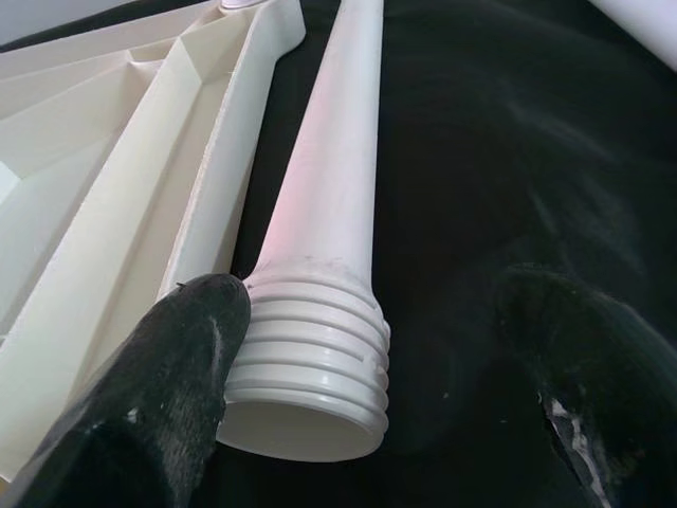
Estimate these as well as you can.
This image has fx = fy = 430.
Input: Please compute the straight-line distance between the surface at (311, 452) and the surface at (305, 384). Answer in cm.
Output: 2.8
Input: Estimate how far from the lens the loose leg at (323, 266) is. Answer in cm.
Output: 10.8
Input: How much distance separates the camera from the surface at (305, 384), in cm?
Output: 8.5
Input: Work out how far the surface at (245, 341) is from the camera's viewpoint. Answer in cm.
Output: 9.2
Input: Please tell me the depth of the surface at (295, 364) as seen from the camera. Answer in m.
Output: 0.087
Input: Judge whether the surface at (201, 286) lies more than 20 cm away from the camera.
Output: No
